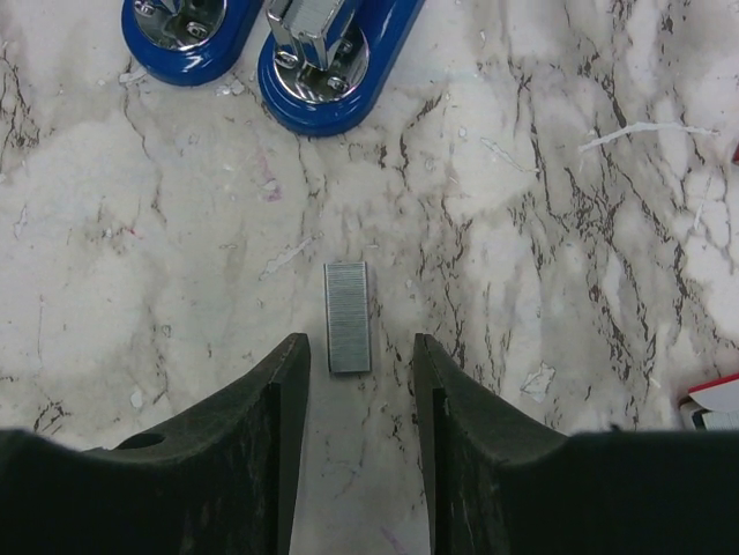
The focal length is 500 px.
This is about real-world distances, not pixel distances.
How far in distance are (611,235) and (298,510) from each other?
127mm

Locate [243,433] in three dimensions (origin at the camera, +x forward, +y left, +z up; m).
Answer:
(0.078, 0.020, -0.024)

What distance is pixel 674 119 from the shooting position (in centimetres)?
15.1

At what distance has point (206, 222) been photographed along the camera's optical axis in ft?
0.516

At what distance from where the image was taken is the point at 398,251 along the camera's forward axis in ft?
0.504

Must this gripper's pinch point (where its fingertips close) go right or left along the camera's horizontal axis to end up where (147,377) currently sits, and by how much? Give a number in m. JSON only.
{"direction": "left", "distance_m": 0.068}

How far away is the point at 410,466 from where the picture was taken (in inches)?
5.97

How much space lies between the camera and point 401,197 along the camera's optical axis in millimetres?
154

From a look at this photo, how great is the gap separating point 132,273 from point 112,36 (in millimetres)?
76

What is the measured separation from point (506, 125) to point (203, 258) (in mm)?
102

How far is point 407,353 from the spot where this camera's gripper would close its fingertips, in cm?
1.4

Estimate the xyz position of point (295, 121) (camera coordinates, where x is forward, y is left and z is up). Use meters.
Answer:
(0.151, 0.022, 0.046)

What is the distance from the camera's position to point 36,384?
159 mm

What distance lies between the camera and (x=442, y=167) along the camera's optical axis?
15.4 centimetres

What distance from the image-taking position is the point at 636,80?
0.151 m

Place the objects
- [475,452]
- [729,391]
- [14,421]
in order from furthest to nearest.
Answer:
1. [14,421]
2. [729,391]
3. [475,452]

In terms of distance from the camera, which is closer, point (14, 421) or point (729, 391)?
point (729, 391)

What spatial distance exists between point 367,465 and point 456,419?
7.9 centimetres

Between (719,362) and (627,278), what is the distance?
0.038m

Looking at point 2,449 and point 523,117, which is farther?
point 523,117

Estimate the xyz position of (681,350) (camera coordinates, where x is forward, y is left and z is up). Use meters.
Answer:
(0.148, -0.095, -0.022)

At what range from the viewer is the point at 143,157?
159 mm

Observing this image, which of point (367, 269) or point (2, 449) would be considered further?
point (367, 269)

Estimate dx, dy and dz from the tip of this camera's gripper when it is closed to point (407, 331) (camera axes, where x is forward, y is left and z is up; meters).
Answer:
(0.004, -0.013, 0.003)

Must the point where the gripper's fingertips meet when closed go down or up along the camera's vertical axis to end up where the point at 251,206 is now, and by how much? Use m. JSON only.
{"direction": "up", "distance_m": 0.042}

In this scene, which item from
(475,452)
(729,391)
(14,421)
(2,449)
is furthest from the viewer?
(14,421)

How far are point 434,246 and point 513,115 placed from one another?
0.047 metres
